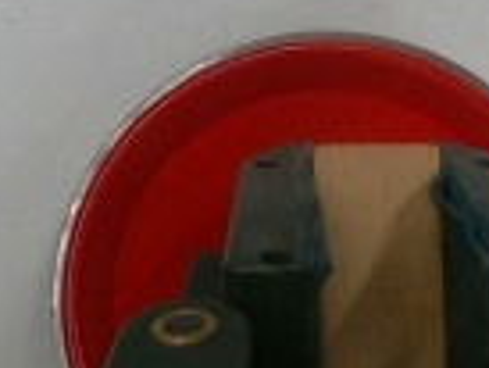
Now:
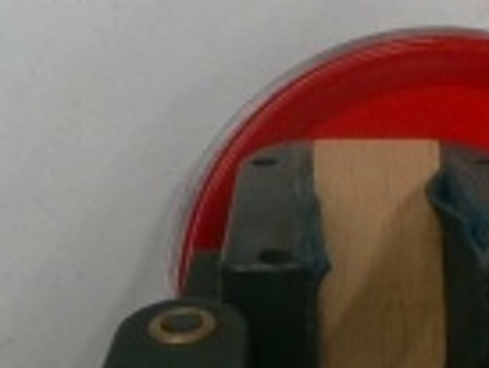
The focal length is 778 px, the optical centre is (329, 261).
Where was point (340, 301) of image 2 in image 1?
moved
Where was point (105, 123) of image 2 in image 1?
[3, 138]
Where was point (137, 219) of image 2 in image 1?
[36, 231]
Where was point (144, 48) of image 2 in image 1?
[38, 62]
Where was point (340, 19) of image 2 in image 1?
[228, 25]
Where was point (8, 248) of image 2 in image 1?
out of view
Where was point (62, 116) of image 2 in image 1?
out of view
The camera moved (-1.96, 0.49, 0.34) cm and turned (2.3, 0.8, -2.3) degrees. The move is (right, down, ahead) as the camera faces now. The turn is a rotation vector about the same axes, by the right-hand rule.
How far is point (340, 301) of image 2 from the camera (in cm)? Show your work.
Same point in image 1: it moved, so can't triangulate
Estimated depth ≈ 9.8 cm
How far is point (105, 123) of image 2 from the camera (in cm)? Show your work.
Same point in image 1: (3, 138)
Lens distortion: small
Without the rotation = (3, 138) rotated by (-2.3, -0.8, 2.3) degrees = (-3, 156)
Shift in x = -3 - 105 = -108 px
Pixels from centre = -3 - 329 = -332 px
Depth = (focal length * move right - pixels from centre * move ahead) / shift = (778 * (-1.96) - (-332) * 0.34) / (-108) = (-1524.88 - (-112.88)) / (-108) = -1412 / (-108) = 13.1 cm
